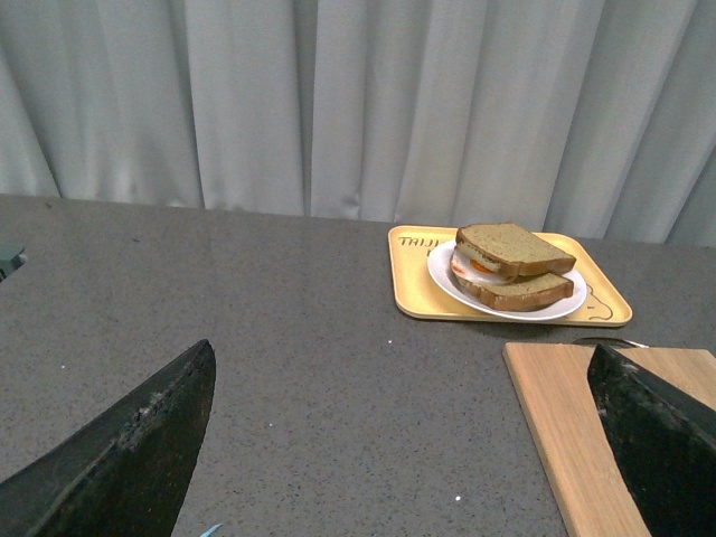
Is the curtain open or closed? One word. Closed
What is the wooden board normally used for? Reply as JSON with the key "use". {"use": "cutting food"}
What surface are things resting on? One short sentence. They are on a dark grey, speckled tabletop.
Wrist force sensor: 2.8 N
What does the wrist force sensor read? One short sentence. The wrist force sensor reads 2.8 N.
Give the depth of the plate near 442,273 relative to the camera. Its depth is about 0.585m.
